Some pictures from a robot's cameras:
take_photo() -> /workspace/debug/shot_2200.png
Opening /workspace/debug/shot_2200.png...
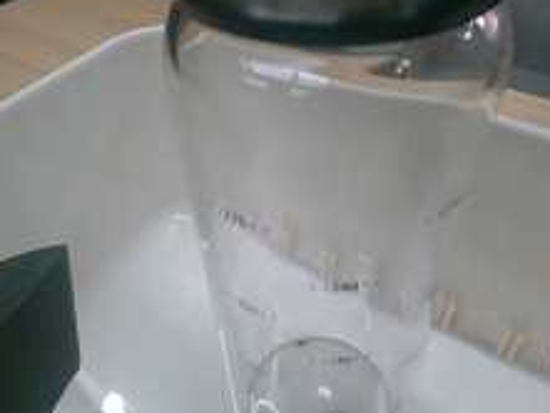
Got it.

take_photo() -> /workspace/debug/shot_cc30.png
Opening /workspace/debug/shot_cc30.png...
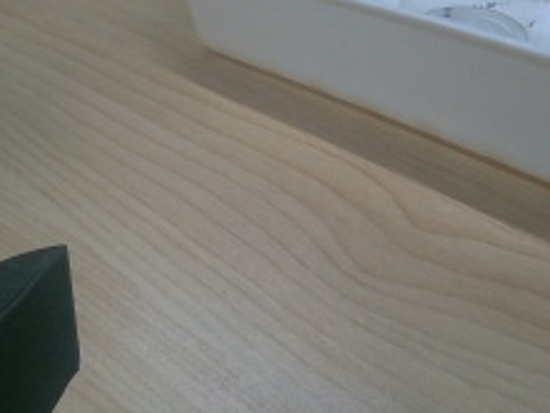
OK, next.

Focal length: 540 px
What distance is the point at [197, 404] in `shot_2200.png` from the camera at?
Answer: approximately 192 millimetres
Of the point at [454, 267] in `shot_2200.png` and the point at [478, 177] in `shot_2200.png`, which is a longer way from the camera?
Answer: the point at [454, 267] in `shot_2200.png`
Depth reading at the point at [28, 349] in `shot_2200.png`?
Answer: approximately 75 millimetres
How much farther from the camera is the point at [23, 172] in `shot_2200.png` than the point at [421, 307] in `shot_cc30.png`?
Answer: 32 millimetres
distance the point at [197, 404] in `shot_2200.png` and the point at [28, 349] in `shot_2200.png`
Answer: approximately 129 millimetres
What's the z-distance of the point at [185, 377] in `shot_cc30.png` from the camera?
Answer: approximately 145 millimetres
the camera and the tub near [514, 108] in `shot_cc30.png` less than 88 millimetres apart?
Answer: no
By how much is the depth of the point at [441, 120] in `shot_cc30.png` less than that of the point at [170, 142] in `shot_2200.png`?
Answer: 54 millimetres
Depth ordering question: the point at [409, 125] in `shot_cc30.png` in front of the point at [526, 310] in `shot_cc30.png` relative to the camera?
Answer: no
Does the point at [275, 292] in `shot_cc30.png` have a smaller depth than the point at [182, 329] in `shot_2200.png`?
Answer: yes
